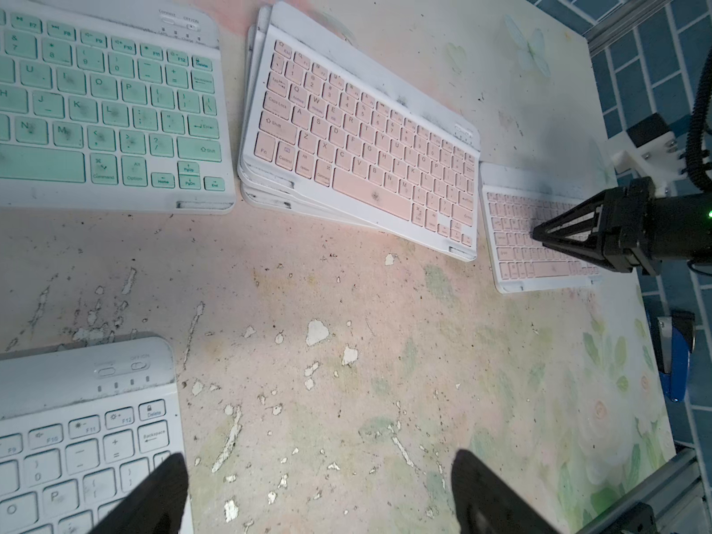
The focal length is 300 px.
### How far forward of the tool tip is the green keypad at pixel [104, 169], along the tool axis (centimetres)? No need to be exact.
13 cm.

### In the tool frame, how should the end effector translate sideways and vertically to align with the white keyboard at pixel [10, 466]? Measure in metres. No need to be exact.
0.16 m left / 0.06 m down.

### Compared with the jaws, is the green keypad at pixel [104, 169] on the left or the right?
Left.

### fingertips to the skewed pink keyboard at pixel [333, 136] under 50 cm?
Yes.

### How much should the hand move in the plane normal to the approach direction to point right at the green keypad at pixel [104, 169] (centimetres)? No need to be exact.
14 cm left / 6 cm up.

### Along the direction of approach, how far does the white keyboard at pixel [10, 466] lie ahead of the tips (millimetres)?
34 mm.

